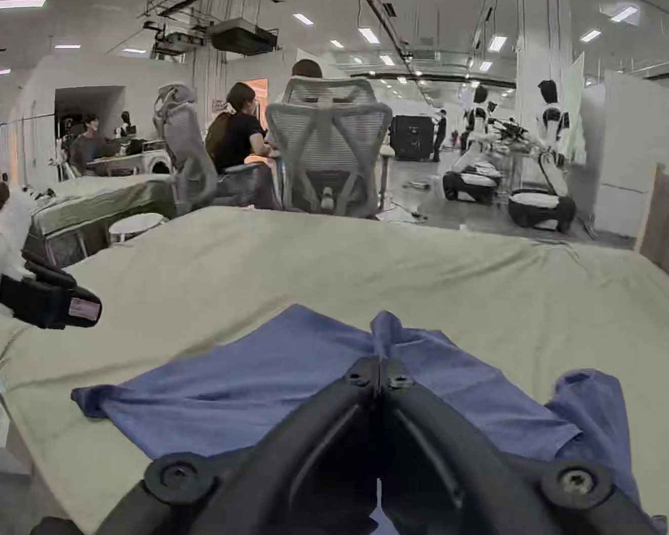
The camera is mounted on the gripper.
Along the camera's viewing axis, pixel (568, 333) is 42.6 cm out.
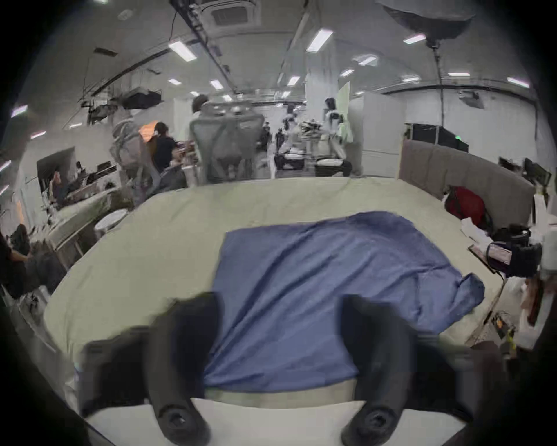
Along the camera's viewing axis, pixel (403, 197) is 78.7 cm out.
